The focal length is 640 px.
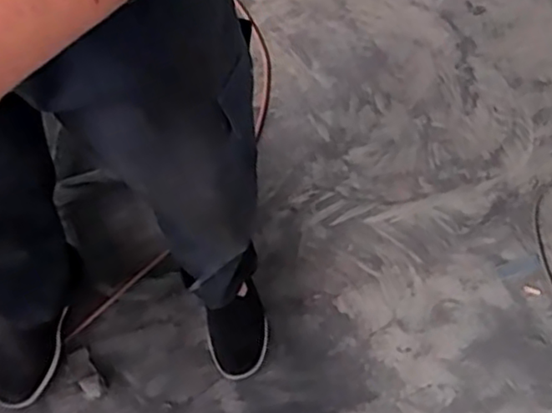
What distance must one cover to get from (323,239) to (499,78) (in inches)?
23.02

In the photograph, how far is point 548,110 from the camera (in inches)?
55.04

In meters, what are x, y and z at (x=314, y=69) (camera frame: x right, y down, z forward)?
(0.094, -0.329, 1.522)

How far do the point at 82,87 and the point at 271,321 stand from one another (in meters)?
0.743

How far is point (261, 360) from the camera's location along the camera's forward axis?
124.4 centimetres

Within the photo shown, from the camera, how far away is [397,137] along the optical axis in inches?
56.40

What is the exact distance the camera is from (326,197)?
137.8cm

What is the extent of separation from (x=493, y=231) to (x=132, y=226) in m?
0.753

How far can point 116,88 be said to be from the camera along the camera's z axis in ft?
2.016

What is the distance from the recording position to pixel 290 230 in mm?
1349

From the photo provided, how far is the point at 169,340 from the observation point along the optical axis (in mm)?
1277

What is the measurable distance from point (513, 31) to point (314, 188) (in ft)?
2.167

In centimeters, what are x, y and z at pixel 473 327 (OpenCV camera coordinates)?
(39.0, 24.0, 122.0)

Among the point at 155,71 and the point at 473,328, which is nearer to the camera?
the point at 155,71

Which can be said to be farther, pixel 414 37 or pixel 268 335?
pixel 414 37

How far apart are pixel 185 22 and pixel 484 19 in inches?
45.95

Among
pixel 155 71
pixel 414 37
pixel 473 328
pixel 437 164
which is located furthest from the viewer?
pixel 414 37

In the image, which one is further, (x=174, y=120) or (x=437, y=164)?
(x=437, y=164)

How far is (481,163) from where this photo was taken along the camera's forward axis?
4.540 ft

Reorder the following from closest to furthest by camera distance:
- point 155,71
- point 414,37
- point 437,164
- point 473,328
point 155,71 < point 473,328 < point 437,164 < point 414,37

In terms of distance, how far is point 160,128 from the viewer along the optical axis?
64.7 centimetres

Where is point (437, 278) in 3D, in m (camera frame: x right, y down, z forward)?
(0.330, 0.147, 1.274)
